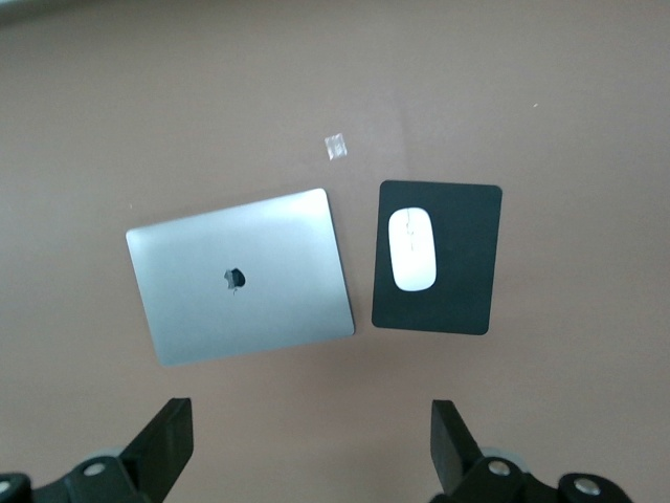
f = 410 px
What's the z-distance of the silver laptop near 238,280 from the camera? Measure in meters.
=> 0.579 meters.
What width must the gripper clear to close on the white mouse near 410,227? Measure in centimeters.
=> 5.8 centimeters.
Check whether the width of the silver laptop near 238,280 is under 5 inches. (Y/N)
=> N.
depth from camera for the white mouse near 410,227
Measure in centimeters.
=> 54.9 centimeters.
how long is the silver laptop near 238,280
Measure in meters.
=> 0.300 meters.
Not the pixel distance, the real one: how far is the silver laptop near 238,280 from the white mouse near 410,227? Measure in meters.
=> 0.253 meters.
